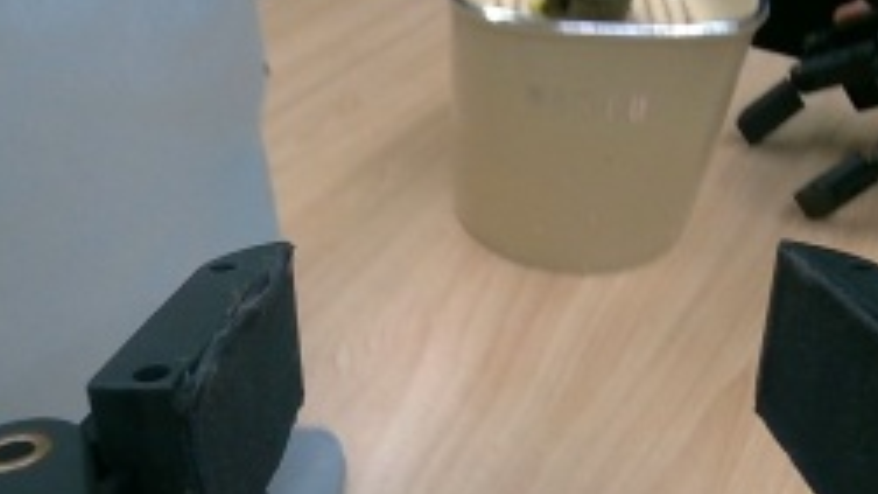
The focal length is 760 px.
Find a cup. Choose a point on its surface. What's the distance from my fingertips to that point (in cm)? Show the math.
Where the fingertips would meet: at (551, 332), depth ≈ 11.2 cm
Cup: at (589, 99), depth ≈ 31.9 cm
Ahead = object depth - fingertip depth = 31.9 - 11.2 = 20.7 cm
Right of the fingertips ≈ 3.5 cm
Down from the fingertips ≈ -9.4 cm
Straight-line distance = sqrt(ahead^2 + right^2 + down^2) = sqrt(20.7^2 + 3.5^2 + (-9.4)^2) = 23.0 cm
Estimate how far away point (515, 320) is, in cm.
36.5
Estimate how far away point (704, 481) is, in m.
0.30
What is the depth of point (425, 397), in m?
0.33
